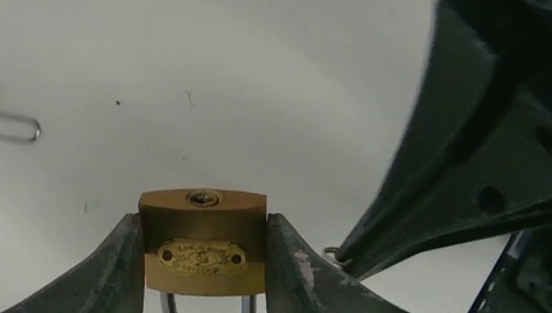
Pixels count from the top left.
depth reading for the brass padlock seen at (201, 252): 14 centimeters
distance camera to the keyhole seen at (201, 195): 15 centimeters
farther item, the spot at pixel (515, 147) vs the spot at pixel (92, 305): the spot at pixel (515, 147)
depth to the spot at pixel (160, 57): 48 centimeters
